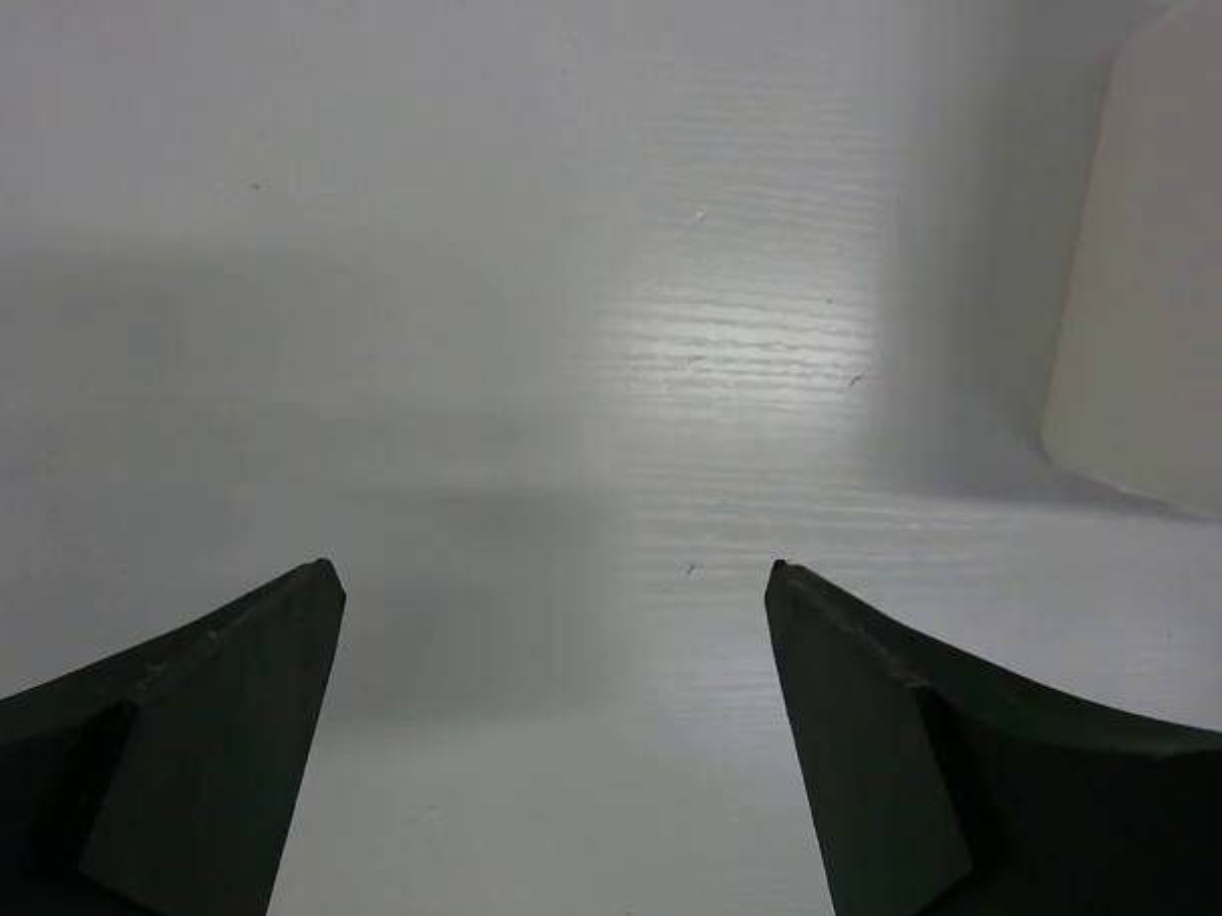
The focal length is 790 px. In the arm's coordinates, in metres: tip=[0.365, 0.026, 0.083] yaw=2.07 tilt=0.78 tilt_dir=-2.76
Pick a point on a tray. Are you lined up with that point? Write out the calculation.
Tray: at (1152, 282)
Where the gripper would land, going straight down: (529, 521)
Offset right in the picture ≈ 0.161 m
Offset up in the picture ≈ 0.064 m
Picture right, in the arm's axes = (cos(yaw), sin(yaw)) = (cos(2.07), sin(2.07)) = (-0.479, 0.878)
Picture up, in the arm's axes = (-sin(yaw), cos(yaw)) = (-0.878, -0.479)
Move = offset right × picture right + offset up × picture up = 0.161 × (-0.479, 0.878) + 0.064 × (-0.878, -0.479) = (-0.133, 0.111) m
Goal = tip + move = (0.365, 0.026) + (-0.133, 0.111) = (0.232, 0.137) m
Length of the move = √((-0.133)² + 0.111²) = 0.173 m
Lined up (within 0.02 m)? 0.173 ≥ 0.02, so no
